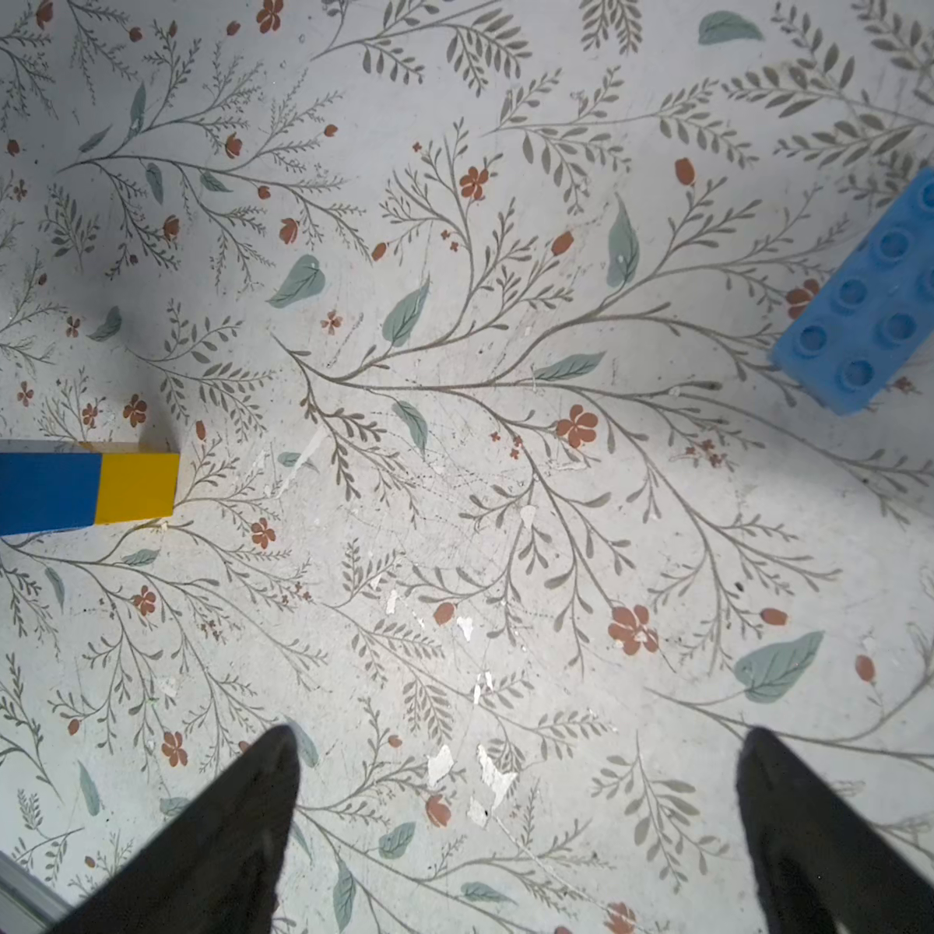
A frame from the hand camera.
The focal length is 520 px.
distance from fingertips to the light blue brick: 16.1 cm
